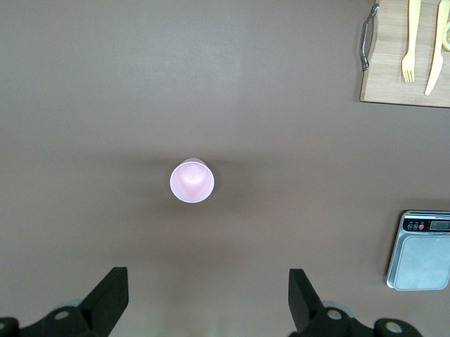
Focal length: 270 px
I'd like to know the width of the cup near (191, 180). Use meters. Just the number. 0.085
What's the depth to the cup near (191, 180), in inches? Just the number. 21.6
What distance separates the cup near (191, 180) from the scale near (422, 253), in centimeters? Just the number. 56.3
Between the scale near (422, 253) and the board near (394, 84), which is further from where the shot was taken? scale
